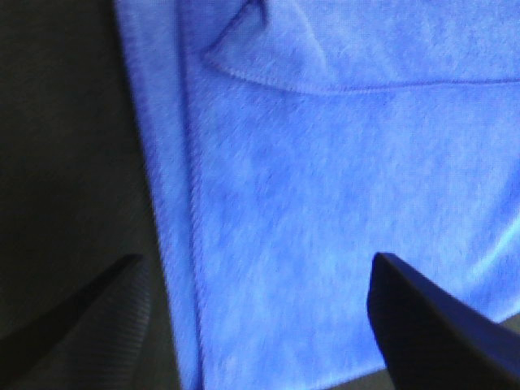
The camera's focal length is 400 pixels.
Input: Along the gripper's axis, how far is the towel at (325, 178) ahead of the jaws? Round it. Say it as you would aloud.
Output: Nine centimetres.
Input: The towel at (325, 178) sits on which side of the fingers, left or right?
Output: Right.
